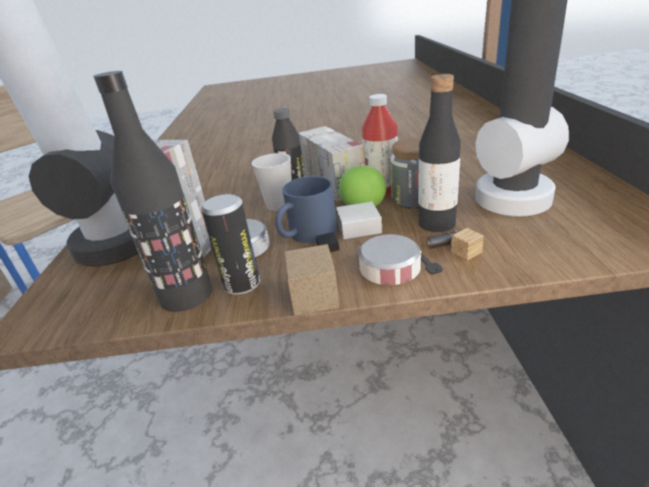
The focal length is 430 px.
Which object lies further away from the lens, the box at (311,279) or the spot at (195,196)?
The spot at (195,196)
From where the camera sits, does the spot at (339,357) lie nearer than the mug at (307,209)? Write 1 for yes and 0 for no.
0
Which has the larger distance to the camera, the bottle at (153,204) or the spot at (620,411)?
The spot at (620,411)
Which one is more in the foreground, the spot at (193,192) or the spot at (243,398)?
The spot at (193,192)
Depth of the spot at (400,314) from the viewer? Round it.
Roughly 56 centimeters
Camera-to-spot at (189,357) range? Round it.
Roughly 146 centimeters
